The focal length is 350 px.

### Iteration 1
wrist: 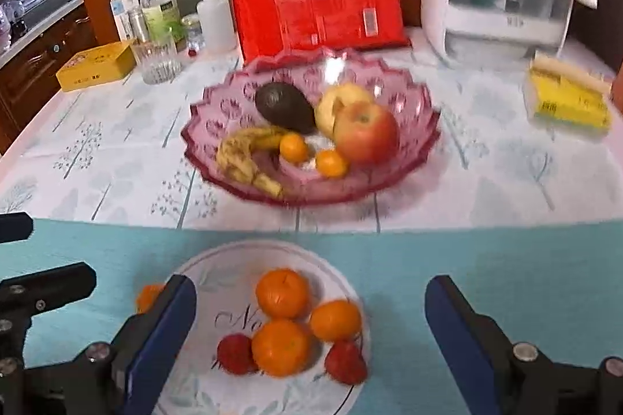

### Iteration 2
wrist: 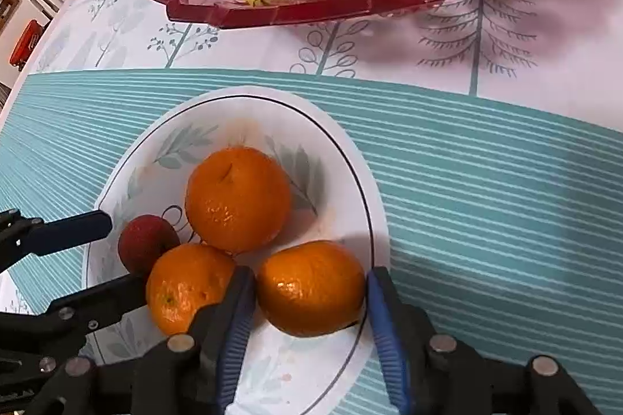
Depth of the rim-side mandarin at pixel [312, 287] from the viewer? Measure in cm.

11.0 centimetres.

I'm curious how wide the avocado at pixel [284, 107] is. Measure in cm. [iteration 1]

5.4 centimetres.

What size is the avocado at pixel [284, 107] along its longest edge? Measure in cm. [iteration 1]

7.7 centimetres.

